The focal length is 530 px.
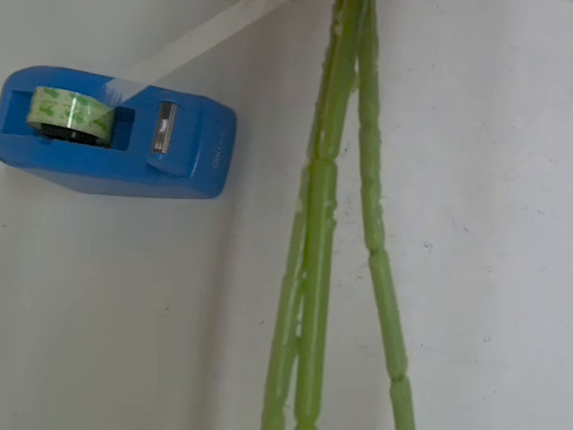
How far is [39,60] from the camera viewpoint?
418 mm

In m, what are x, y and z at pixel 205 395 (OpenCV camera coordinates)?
(-0.038, 0.091, 0.316)

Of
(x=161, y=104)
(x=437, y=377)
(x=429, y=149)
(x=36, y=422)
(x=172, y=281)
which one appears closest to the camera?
(x=437, y=377)

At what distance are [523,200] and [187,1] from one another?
9.65 inches

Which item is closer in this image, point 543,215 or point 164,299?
point 543,215

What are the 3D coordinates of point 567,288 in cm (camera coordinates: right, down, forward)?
(13.4, 3.4, 23.2)

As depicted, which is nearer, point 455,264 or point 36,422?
point 455,264

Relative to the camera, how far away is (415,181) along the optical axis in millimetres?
278

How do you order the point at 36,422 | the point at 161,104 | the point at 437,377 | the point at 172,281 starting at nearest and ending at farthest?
the point at 437,377, the point at 161,104, the point at 172,281, the point at 36,422

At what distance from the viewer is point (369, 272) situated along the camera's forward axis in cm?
28.2

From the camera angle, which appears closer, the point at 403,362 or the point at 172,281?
the point at 403,362

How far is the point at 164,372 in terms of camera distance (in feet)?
1.08

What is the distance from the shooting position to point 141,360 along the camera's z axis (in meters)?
0.34

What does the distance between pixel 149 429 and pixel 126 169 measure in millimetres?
133

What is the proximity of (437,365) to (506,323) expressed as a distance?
40 mm

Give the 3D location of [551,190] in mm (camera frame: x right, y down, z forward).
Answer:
(132, -11, 242)

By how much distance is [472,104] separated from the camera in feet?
0.88

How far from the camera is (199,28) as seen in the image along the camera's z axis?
1.186 feet

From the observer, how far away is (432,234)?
0.27 m

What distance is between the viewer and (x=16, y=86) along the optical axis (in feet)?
1.12

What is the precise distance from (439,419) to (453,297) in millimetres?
56
